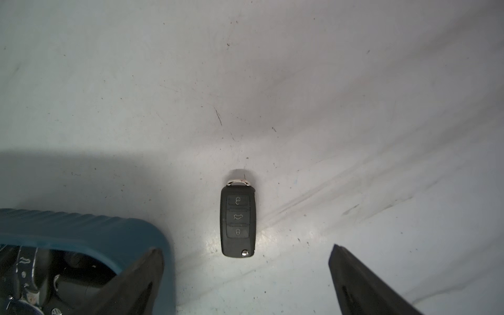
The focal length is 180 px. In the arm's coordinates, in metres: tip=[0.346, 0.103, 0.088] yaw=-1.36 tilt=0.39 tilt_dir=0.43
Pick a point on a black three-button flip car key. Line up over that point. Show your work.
Black three-button flip car key: at (238, 222)
Going straight down, the gripper lands at: (253, 213)
Error right in the image ≈ -0.013 m
Error up in the image ≈ -0.008 m
Image right, in the arm's axes = (cos(yaw), sin(yaw)) = (cos(-1.36), sin(-1.36)) = (0.209, -0.978)
Image up, in the arm's axes = (-sin(yaw), cos(yaw)) = (0.978, 0.209)
Move = error right × image right + error up × image up = -0.013 × (0.209, -0.978) + (-0.008) × (0.978, 0.209) = (-0.011, 0.011) m
Target = tip + move = (0.346, 0.103) + (-0.011, 0.011) = (0.335, 0.114) m
Distance to move = √((-0.011)² + 0.011²) = 0.016 m
Lined up before moving (within 0.02 m)? 0.016 < 0.02, so yes
